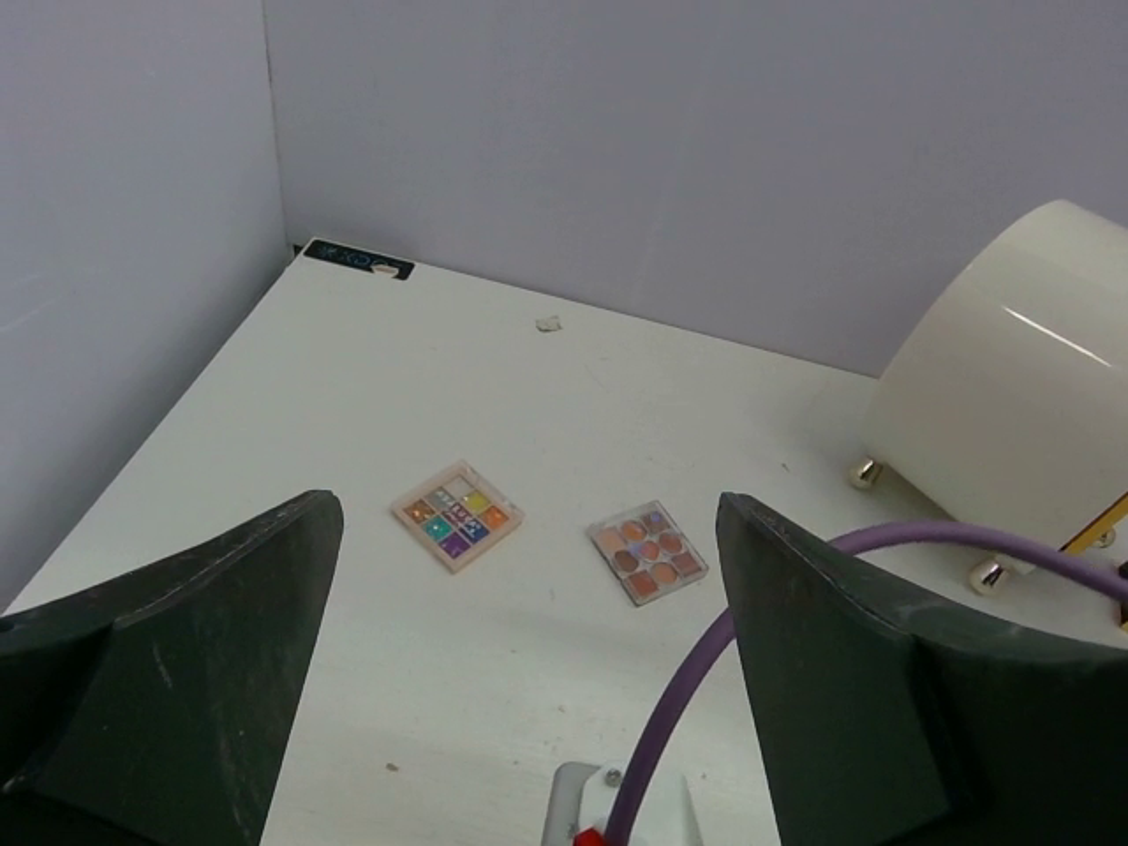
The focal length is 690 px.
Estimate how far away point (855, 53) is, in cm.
53.6
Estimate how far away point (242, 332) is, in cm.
61.5
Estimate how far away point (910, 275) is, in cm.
65.7
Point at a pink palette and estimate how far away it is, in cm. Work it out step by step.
Location: (640, 541)
Edges: (623, 513), (674, 591)
Size in the image = √((674 − 623)² + (591 − 513)²) = 93 px
Real size ≈ 7.2 cm
Distance from the camera = focal length × real size ÷ size in the image = 690 × 7.2 ÷ 93 = 53.4 cm
